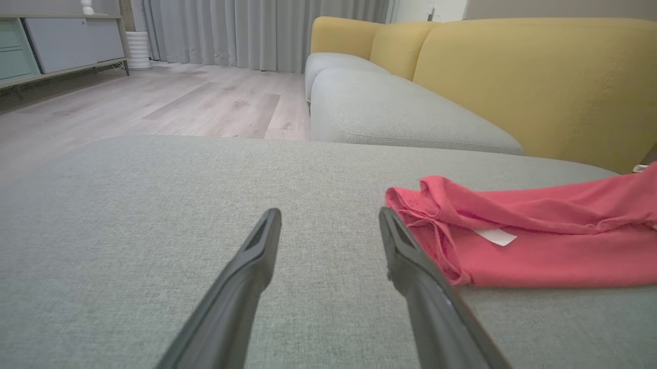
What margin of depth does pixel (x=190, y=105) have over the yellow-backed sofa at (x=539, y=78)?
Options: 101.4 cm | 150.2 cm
101.4 cm
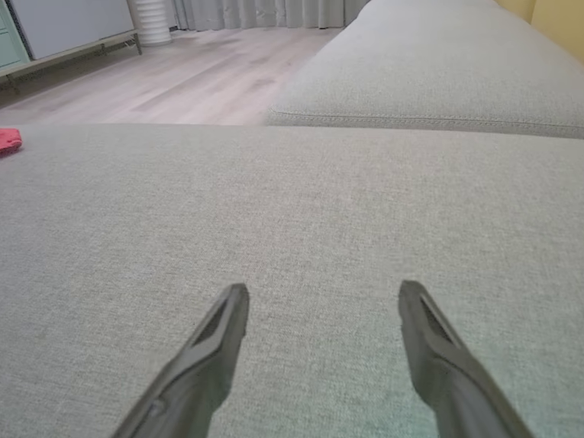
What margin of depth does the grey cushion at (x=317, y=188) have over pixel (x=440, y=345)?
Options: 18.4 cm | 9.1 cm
18.4 cm
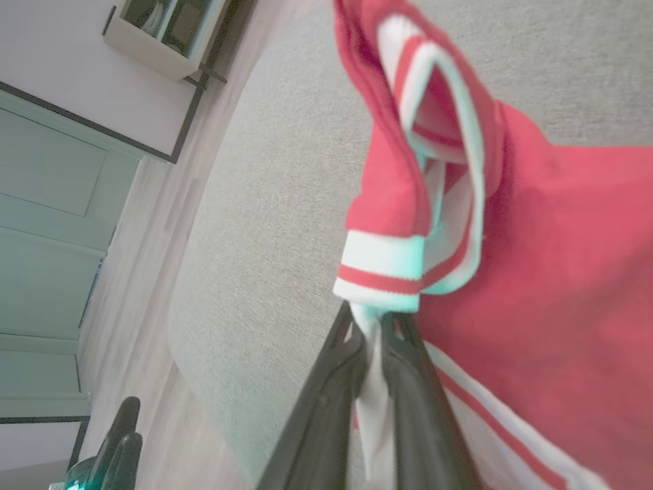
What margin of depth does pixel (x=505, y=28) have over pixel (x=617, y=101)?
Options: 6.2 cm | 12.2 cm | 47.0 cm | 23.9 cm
6.2 cm
